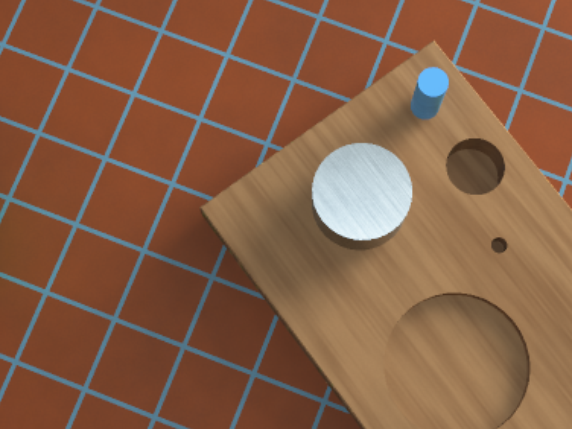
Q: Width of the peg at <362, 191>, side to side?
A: 33mm
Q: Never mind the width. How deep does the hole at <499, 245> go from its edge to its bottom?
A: 6mm
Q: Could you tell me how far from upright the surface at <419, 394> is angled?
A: 90°
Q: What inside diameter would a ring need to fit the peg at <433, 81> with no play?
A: 10mm
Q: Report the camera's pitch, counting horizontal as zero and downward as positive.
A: 77°
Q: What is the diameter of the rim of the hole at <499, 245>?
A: 6mm
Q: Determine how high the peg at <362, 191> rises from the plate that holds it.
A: 17mm
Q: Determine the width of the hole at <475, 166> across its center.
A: 21mm
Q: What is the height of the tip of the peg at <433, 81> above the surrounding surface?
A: 24mm
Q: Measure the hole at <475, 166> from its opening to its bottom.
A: 13mm
